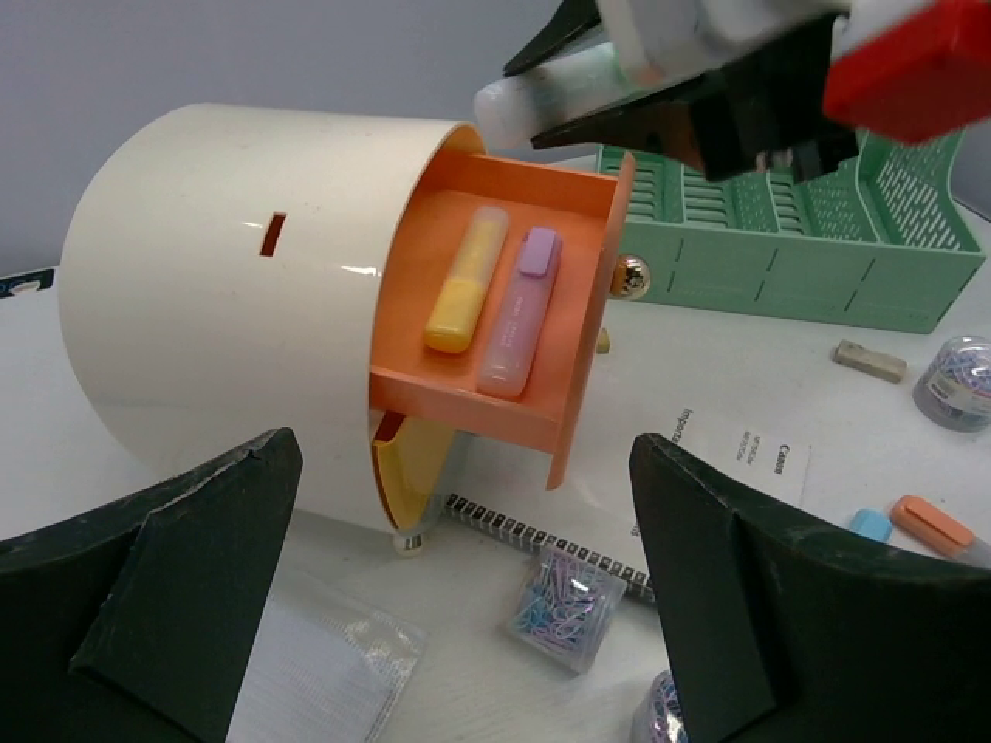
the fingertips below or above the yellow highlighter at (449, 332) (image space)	below
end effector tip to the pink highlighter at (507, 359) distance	0.14 meters
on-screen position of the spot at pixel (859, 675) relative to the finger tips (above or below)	below
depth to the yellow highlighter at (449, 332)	0.29 meters
